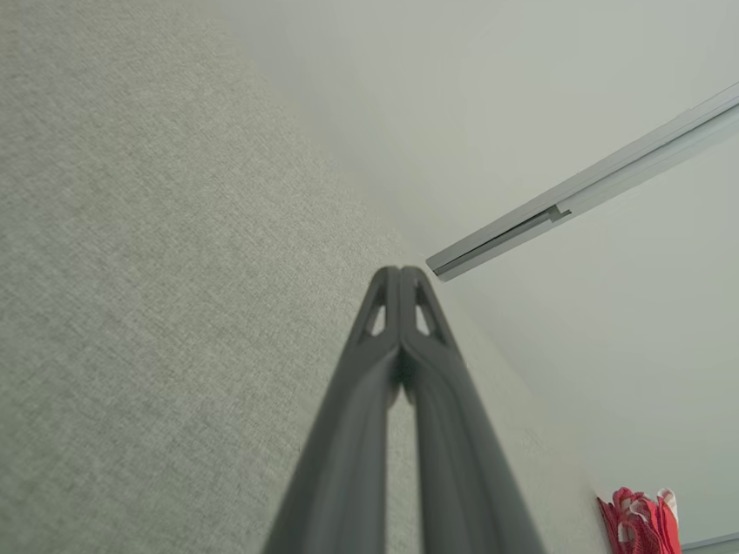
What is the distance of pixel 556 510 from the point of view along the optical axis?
1.266 feet

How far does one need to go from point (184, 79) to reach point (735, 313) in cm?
90.5

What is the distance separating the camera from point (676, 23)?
506mm

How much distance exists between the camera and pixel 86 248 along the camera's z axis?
178 mm

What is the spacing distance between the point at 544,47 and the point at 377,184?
32.9 centimetres

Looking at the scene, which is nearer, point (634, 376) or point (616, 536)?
point (616, 536)

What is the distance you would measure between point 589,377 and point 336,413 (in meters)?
0.923

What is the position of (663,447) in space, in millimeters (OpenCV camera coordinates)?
(648, 379, 897)

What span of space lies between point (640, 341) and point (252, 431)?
0.811 m

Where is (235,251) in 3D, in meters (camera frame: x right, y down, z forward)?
(-0.071, -0.014, 0.235)

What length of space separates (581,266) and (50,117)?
74.3cm

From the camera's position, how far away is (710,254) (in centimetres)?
65.8

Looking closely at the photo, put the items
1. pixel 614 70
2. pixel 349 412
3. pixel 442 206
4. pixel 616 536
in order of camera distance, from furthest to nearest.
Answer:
pixel 442 206 > pixel 614 70 > pixel 616 536 > pixel 349 412

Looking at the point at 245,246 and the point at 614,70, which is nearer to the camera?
the point at 245,246

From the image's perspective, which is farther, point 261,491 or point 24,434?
point 261,491

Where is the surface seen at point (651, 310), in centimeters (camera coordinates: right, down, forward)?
(51.6, 6.3, 73.7)

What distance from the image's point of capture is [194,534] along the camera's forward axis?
0.162 meters

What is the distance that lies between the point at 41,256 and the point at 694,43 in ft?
2.399

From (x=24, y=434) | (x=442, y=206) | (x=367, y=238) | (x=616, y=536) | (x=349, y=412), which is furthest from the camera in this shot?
(x=442, y=206)

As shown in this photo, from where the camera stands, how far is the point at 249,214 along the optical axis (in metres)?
0.258

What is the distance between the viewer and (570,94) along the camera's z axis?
23.00 inches

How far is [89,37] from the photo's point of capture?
23.0 centimetres

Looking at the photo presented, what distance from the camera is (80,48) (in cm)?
22.2
